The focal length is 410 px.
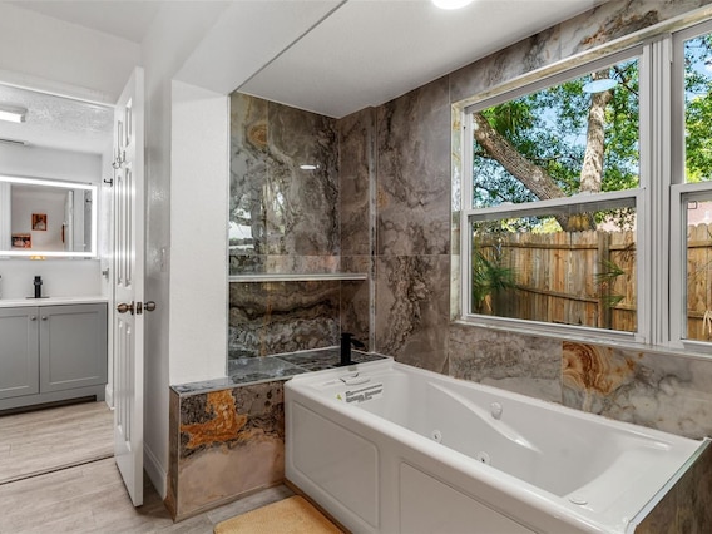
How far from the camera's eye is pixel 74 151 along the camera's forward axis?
4025 millimetres

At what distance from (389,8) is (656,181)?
1.32 meters

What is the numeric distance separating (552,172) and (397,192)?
3.12 ft

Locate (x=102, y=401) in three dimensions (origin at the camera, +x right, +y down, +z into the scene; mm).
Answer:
(-2265, 1202, 3631)

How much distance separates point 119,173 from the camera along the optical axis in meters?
2.39

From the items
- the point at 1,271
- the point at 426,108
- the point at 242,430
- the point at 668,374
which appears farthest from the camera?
the point at 1,271

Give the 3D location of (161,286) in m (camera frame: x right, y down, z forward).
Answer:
(-1.06, 0.11, 2.22)

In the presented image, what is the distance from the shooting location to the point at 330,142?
313cm

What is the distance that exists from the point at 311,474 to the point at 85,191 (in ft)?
12.2

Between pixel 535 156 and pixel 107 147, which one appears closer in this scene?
pixel 535 156

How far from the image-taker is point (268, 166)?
2.80 m

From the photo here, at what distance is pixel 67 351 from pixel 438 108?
356 centimetres

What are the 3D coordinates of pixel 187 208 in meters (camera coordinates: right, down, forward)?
(-0.88, -0.30, 2.14)

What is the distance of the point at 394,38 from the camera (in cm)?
201

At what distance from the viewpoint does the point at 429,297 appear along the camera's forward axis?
100 inches

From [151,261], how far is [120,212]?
0.32 m

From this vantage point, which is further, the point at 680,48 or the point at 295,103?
the point at 295,103

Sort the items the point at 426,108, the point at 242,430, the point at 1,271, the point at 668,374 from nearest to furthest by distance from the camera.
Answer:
1. the point at 668,374
2. the point at 242,430
3. the point at 426,108
4. the point at 1,271

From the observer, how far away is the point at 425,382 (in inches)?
96.0

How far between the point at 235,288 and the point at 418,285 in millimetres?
1170

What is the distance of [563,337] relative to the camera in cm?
194

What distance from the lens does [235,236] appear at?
2672mm
